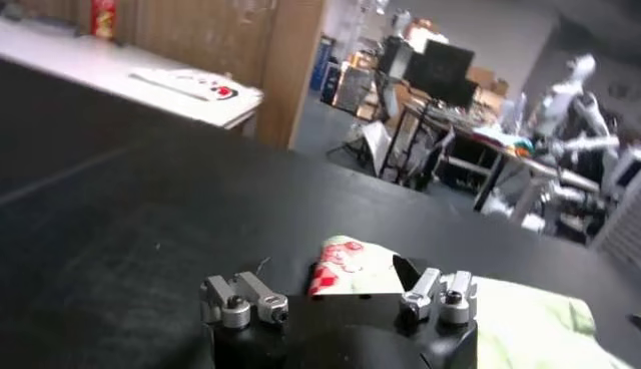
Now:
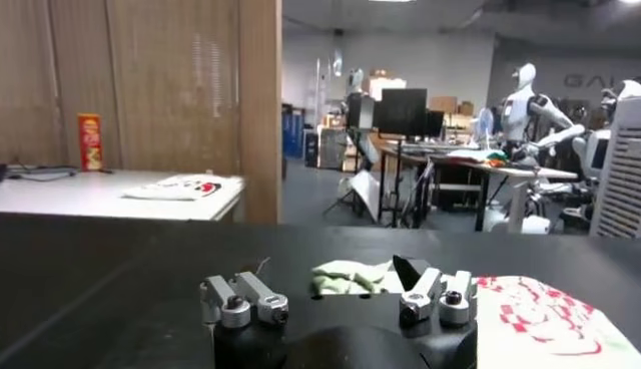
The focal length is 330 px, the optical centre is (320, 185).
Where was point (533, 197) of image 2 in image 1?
[543, 196]
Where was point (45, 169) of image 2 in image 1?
[48, 20]
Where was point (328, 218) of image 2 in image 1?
[331, 158]
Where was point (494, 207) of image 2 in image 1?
[495, 194]
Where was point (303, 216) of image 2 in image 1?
[307, 150]
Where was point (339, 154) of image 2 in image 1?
[358, 98]
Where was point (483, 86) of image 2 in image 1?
[525, 69]
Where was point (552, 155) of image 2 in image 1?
[573, 161]
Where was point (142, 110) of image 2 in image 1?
out of view
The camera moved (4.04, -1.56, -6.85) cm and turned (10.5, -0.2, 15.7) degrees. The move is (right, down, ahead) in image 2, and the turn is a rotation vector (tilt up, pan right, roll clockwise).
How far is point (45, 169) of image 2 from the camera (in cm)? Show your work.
Same point in image 1: (48, 20)
Lens distortion: small
Without the rotation = (48, 20) rotated by (-10.5, 0.2, -15.7) degrees = (39, 163)
Disparity in x = 39 - 45 = -6 px, too small to triangulate
Depth ≈ 115.3 cm
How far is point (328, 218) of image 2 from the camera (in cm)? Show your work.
Same point in image 1: (331, 158)
Lens distortion: small
Without the rotation = (331, 158) rotated by (-10.5, 0.2, -15.7) degrees = (333, 216)
Disparity in x = 333 - 328 = 5 px, too small to triangulate
Depth ≈ 342.7 cm
